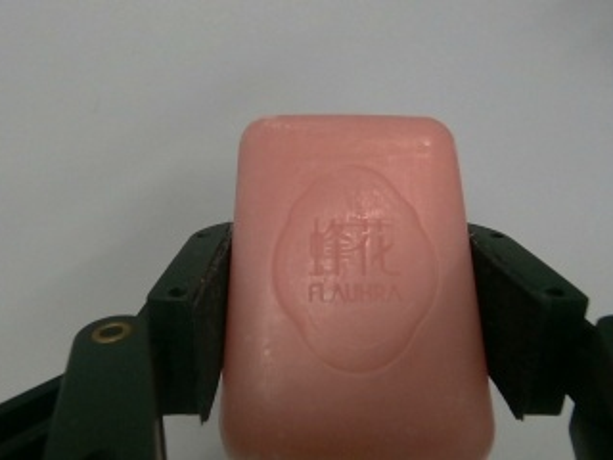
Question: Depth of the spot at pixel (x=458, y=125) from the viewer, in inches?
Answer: About 7.7 in.

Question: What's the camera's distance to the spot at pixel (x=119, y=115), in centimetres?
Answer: About 18.6 cm from the camera.

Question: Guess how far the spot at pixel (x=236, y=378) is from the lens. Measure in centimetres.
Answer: 7.7 cm.

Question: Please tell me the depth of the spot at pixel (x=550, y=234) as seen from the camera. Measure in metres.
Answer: It's 0.176 m away.

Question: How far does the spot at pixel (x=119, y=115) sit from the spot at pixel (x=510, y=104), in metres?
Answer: Looks like 0.185 m.

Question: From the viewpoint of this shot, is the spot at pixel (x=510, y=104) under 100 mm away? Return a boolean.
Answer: false

